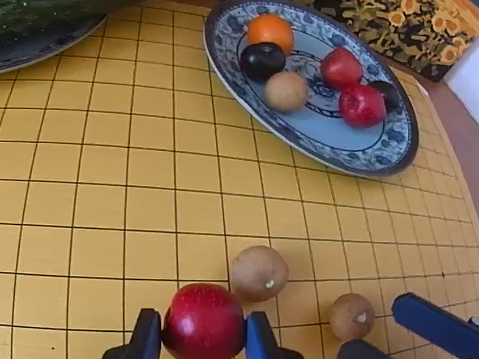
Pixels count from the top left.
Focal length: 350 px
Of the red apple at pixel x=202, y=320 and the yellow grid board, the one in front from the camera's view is the red apple.
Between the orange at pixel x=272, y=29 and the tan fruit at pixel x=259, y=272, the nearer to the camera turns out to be the tan fruit.
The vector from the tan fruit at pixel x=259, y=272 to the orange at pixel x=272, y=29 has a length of sixteen centimetres.
